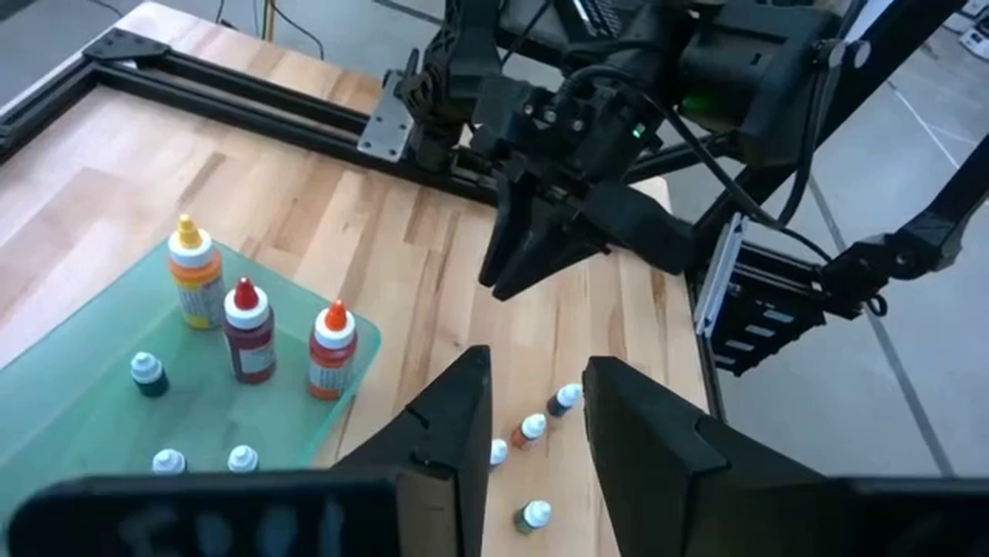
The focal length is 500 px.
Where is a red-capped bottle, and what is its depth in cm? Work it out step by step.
Location: (334, 330)
Edge pixels: (311, 348), (354, 350)
Size in pixels = sqrt((354 - 311)**2 + (350 - 348)**2) = 43 px
Actual size ~ 3.0 cm
Depth = focal length * actual size / size in pixels = 500 * 3.0 / 43 = 34.9 cm
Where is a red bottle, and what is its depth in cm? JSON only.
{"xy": [249, 324], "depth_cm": 34.0}
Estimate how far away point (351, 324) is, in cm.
35.6
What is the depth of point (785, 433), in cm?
170.3
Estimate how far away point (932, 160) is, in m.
3.318
